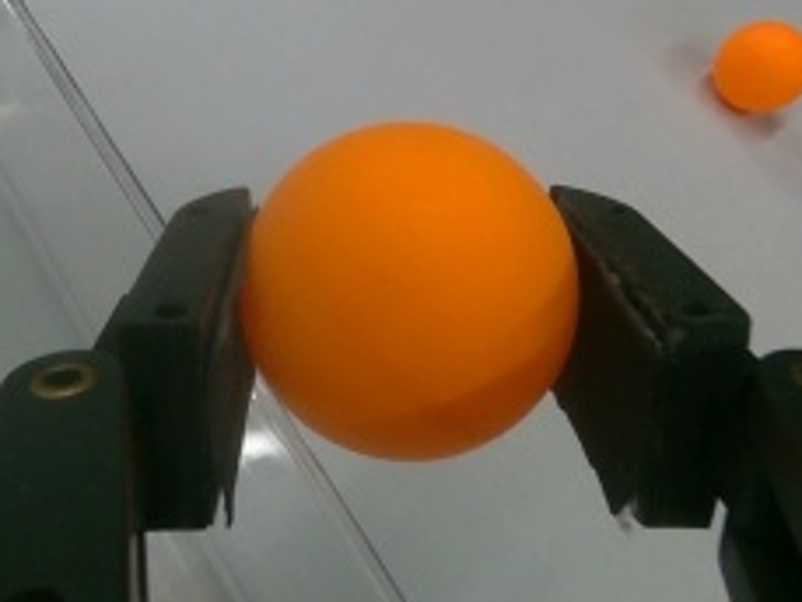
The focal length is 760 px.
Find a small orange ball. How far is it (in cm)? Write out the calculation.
Pixel: (765, 54)
Edge pixels: (763, 22), (763, 110)
Size in pixels = 110 - 22 = 88 px
Actual size ~ 3.8 cm
Distance from the camera = focal length * actual size / size in pixels = 760 * 3.8 / 88 = 32.8 cm
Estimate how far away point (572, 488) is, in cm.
22.0
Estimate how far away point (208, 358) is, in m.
0.078
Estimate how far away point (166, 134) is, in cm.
25.4
